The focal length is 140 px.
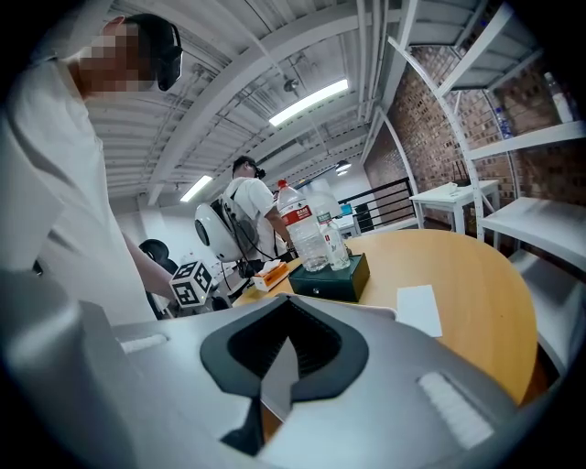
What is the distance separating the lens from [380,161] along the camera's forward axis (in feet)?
10.957

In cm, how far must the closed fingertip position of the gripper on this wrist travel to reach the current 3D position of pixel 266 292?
52.0

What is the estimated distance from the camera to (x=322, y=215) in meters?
0.390

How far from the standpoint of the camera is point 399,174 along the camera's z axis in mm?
2579

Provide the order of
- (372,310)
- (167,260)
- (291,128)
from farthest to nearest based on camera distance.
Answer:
(291,128)
(167,260)
(372,310)

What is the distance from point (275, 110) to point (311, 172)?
2.778m

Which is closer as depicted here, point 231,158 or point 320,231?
point 320,231

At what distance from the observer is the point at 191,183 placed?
10.416 feet

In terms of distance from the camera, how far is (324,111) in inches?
91.54

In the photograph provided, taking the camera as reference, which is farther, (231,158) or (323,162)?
(323,162)

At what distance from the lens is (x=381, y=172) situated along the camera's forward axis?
3536 millimetres

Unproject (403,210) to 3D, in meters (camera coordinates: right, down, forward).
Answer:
(2.605, -0.410, 2.641)

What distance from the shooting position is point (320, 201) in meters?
0.536

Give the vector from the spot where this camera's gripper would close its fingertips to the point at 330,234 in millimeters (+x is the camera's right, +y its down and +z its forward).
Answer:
(123, -36, 274)

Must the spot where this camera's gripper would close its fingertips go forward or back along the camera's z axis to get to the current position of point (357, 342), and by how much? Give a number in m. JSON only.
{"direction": "back", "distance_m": 0.059}

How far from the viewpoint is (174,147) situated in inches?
60.61

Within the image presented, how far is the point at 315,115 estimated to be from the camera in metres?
2.437

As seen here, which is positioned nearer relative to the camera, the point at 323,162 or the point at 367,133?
the point at 367,133

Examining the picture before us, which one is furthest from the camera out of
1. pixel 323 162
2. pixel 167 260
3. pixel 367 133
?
pixel 323 162

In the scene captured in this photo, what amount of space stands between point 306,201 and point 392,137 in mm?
3393

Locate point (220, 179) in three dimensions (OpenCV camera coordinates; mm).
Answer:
(-1985, -1369, 3580)

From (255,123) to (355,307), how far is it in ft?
10.130

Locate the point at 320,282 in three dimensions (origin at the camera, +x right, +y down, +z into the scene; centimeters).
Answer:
(8.9, 15.7, 37.7)

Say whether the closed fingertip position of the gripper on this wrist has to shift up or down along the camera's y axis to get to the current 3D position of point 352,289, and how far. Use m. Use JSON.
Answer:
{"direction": "down", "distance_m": 0.100}

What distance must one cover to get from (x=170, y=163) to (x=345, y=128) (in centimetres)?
421.6

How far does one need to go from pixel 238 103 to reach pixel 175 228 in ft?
10.648

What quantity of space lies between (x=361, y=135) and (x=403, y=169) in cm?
183.1
